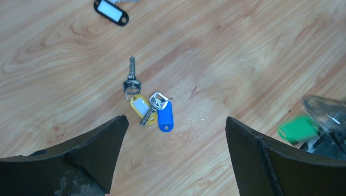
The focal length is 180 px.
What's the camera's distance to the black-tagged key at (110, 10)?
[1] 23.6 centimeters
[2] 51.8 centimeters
[1]

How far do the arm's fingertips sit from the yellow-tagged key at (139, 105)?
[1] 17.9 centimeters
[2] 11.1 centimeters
[2]

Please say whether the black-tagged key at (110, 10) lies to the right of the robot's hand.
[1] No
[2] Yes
[1]

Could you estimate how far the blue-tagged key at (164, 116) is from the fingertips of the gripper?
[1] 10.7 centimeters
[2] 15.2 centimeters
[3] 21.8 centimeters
[1]

